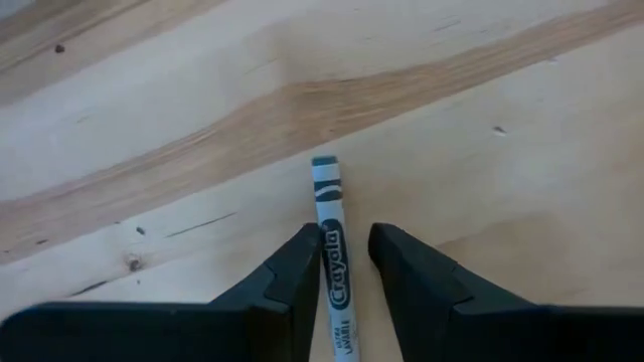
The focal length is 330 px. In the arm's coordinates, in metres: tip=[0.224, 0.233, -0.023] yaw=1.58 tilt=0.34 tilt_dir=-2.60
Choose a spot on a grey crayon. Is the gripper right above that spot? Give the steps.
Grey crayon: pixel (332, 241)
Spot straight below the gripper: (354, 240)
Gap right in the picture ≈ -0.005 m
Gap up in the picture ≈ 0.004 m
Picture right, in the arm's axes = (cos(yaw), sin(yaw)) = (cos(1.58), sin(1.58)) = (-0.009, 1.000)
Picture up, in the arm's axes = (-sin(yaw), cos(yaw)) = (-1.000, -0.009)
Move = gap right × picture right + gap up × picture up = -0.005 × (-0.009, 1.000) + 0.004 × (-1.000, -0.009) = (-0.004, -0.005) m
Target = tip + move = (0.224, 0.233) + (-0.004, -0.005) = (0.220, 0.228) m
Length of the move = √((-0.004)² + (-0.005)²) = 0.006 m
Lined up (within 0.02 m)? 0.006 < 0.02, so yes
